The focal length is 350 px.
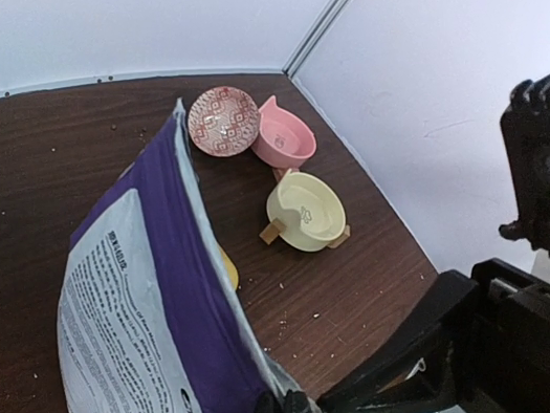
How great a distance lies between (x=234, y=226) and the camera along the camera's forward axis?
0.517 m

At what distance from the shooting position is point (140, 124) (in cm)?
54.1

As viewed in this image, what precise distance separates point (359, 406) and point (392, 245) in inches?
24.04

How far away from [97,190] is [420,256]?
64.3cm

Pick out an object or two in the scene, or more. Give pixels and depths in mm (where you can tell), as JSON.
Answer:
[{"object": "pink bowl", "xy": [285, 145]}, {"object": "red patterned bowl", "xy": [224, 121], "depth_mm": 587}]

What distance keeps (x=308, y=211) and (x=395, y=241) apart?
0.240 metres

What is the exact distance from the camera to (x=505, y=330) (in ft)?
0.359

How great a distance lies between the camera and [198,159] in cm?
55.8

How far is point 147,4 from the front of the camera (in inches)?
20.05

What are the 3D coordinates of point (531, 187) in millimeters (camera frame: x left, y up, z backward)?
(-76, 7, -86)

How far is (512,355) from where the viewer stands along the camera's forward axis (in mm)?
110

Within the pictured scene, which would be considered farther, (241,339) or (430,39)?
(430,39)

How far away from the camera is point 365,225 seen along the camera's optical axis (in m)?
0.678

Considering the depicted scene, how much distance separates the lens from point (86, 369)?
0.549 feet

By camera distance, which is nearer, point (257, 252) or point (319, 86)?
point (257, 252)

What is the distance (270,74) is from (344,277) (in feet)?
1.761

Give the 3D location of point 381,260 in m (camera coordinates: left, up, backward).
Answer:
(-0.204, -0.102, -0.646)

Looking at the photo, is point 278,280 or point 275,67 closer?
point 278,280
